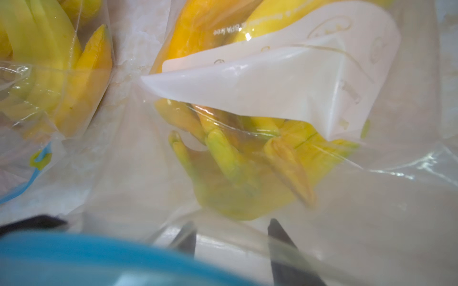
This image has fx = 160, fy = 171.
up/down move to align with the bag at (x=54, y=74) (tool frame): 2.6 inches up
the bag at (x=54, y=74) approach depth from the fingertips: 5.4 inches
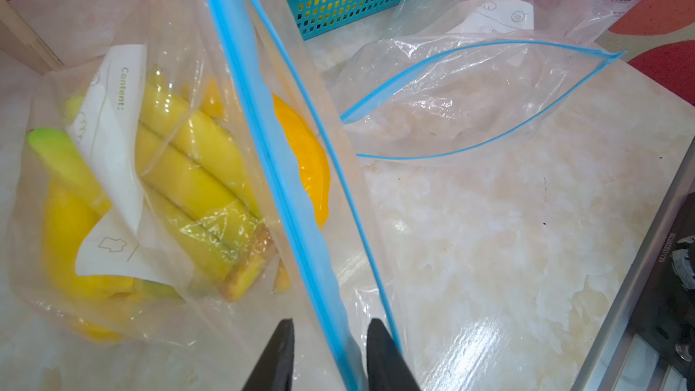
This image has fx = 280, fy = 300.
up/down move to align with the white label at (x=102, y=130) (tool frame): 1.6 inches up
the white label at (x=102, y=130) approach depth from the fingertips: 3.0 inches
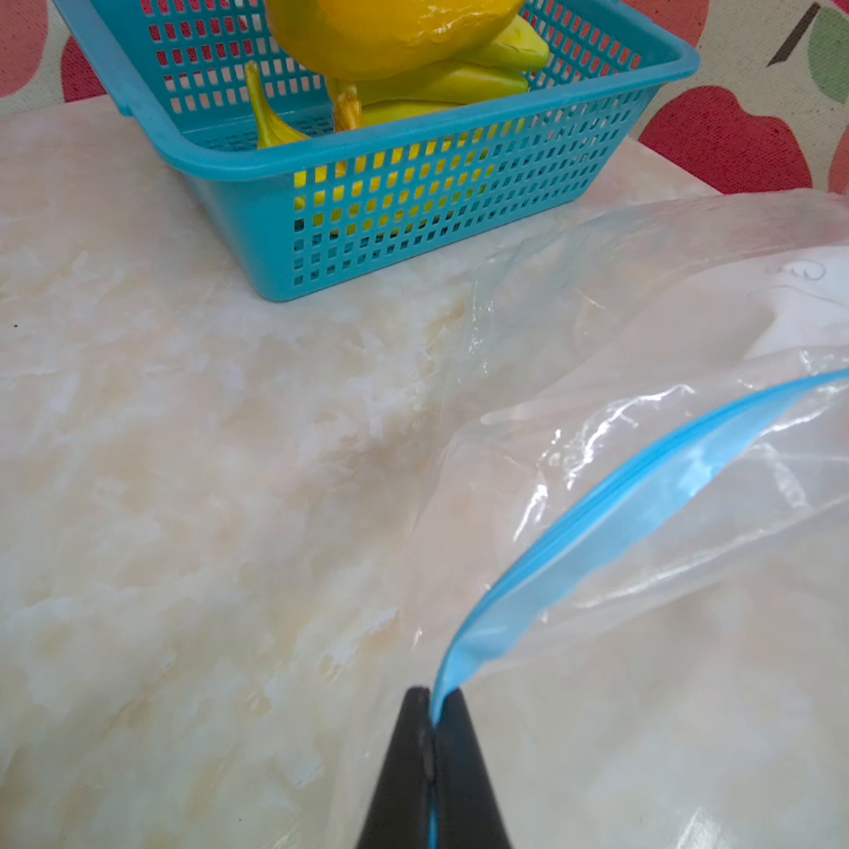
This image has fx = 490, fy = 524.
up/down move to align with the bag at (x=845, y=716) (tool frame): 4.5 inches down
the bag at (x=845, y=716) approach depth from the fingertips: 3.1 inches
